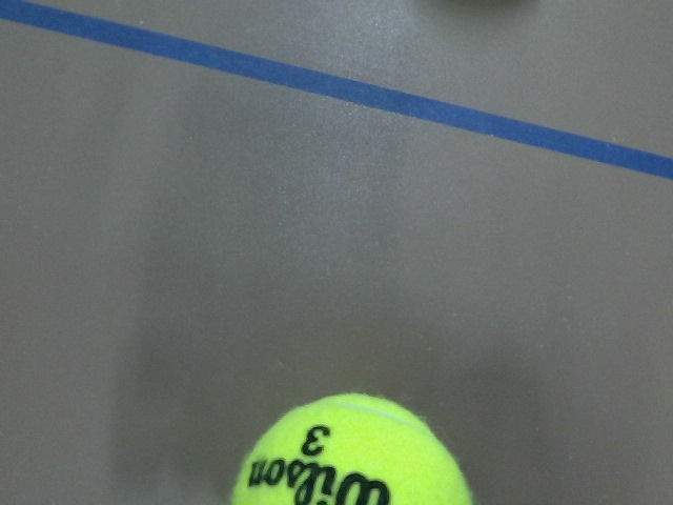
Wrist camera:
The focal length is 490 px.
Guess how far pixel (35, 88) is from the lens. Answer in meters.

about 0.191 meters

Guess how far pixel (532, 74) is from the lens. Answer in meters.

about 0.219 meters

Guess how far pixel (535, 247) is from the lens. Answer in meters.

about 0.204 meters

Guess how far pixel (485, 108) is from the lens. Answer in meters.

about 0.213 meters

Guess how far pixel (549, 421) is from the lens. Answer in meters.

about 0.190 meters

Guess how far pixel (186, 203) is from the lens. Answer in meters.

about 0.190 meters

